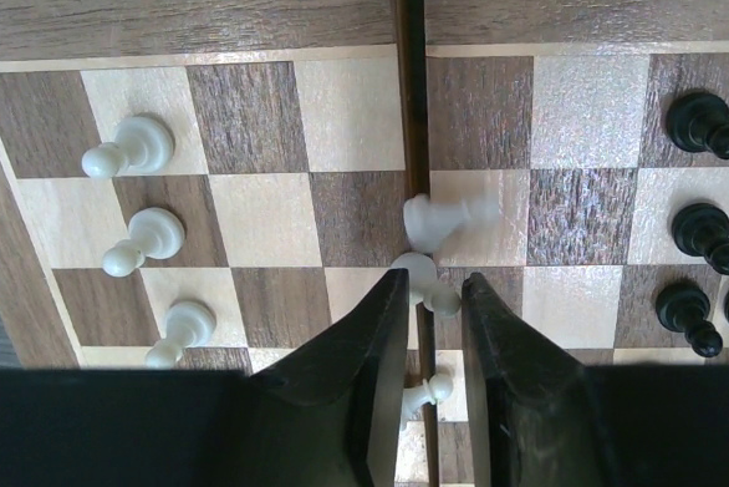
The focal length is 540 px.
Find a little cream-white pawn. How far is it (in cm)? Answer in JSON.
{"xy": [428, 292], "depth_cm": 15.7}
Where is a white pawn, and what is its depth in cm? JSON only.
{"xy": [139, 151], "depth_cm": 14.2}
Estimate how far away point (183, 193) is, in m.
0.158
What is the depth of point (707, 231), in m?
0.146
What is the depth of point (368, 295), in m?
0.117
